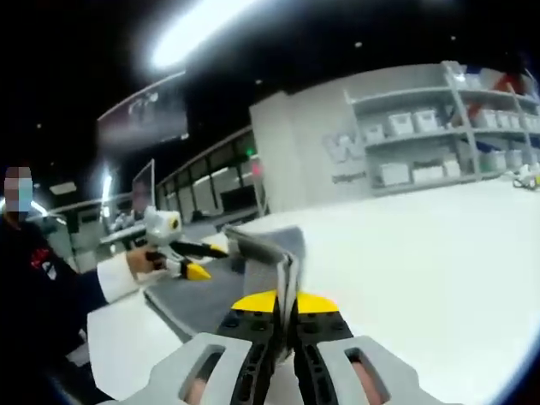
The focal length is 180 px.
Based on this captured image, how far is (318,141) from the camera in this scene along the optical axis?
260.3 cm

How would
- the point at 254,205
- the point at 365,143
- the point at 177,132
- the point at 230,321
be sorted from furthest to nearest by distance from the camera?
the point at 254,205
the point at 365,143
the point at 177,132
the point at 230,321

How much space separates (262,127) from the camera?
111.30 inches

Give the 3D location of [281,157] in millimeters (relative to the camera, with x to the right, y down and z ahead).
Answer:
(180, -684, 2736)

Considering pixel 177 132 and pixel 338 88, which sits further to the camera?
pixel 338 88

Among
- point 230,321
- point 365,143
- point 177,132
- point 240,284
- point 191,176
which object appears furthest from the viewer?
point 191,176

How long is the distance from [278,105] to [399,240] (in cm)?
287.7

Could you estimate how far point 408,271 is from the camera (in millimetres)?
174

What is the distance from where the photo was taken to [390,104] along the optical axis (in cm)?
172.6

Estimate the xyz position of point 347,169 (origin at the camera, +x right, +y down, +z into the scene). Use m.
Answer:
(1.134, -0.497, 2.465)

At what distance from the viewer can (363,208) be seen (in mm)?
705

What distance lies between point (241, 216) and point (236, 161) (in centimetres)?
174.5

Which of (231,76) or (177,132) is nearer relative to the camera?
(177,132)

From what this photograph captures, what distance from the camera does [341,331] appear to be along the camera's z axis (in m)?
0.059

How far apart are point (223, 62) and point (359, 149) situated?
2277 mm

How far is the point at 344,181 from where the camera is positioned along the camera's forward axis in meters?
2.517

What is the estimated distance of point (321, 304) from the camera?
0.084 metres

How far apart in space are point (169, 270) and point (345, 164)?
8.613ft

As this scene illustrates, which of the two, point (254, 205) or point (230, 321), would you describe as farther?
point (254, 205)

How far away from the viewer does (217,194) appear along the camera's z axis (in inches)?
172.75

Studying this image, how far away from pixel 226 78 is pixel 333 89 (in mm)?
1664

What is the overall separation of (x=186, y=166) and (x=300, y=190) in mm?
3736

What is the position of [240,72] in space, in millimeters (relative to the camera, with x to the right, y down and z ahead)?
(-458, -1936, 2177)
